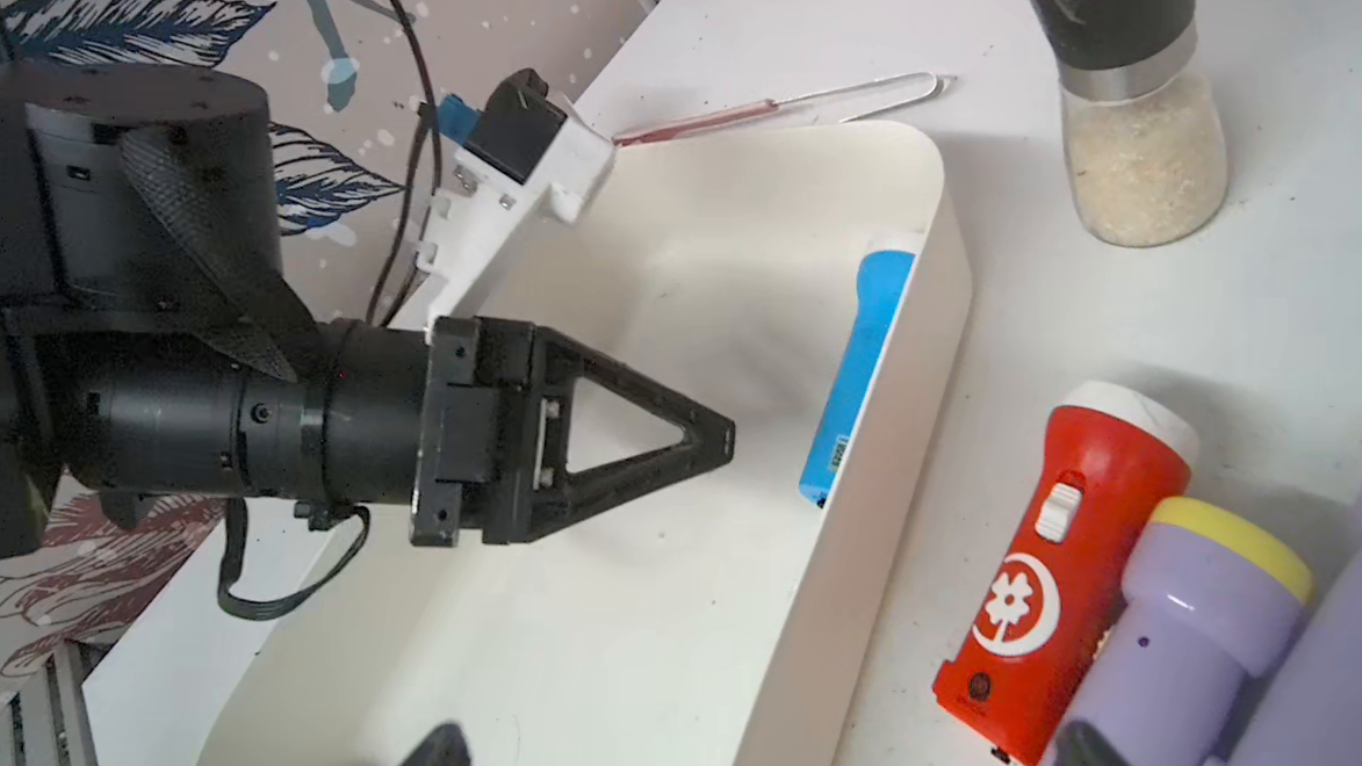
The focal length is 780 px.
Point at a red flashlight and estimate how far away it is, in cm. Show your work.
Pixel: (1119, 442)
Edges: (972, 727), (1146, 397)
Apparent size = sqrt((1146 - 972)^2 + (727 - 397)^2) = 373 px
Physical size ≈ 11.4 cm
Distance from the camera = focal length * physical size / apparent size = 780 * 11.4 / 373 = 23.8 cm
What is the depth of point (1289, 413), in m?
0.280
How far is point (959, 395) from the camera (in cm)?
34.6
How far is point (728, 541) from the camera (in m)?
0.356
